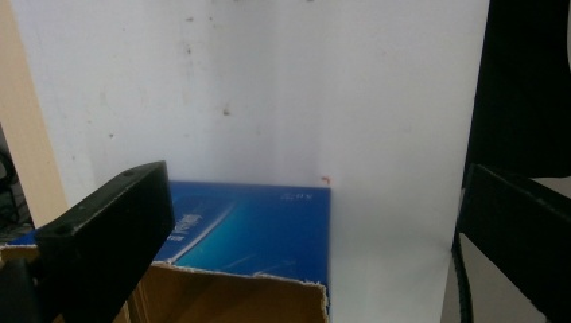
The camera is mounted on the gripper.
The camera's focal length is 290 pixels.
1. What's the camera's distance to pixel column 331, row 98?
307 mm.
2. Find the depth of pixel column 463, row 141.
300 mm.
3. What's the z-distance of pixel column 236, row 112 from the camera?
327 mm.
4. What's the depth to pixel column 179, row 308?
289 mm.
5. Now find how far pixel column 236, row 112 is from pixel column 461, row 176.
254 mm.
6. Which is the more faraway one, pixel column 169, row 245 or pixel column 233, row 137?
Pixel column 233, row 137.
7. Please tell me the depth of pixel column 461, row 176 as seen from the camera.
312 mm.
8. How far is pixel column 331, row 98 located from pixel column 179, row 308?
263 mm.
